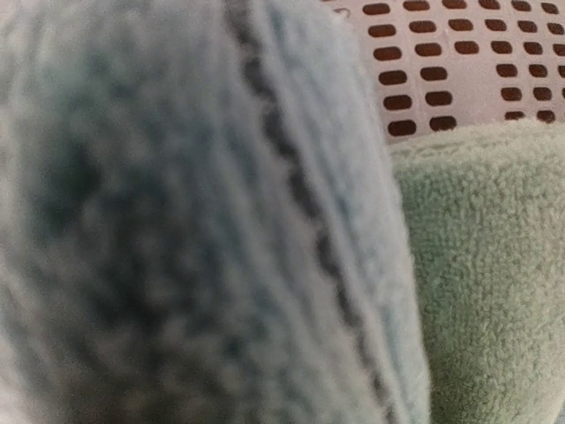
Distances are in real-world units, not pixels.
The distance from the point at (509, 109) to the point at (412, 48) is 4.4 cm.
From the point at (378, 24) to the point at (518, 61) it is 5.9 cm.
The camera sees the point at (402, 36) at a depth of 9.2 cm.
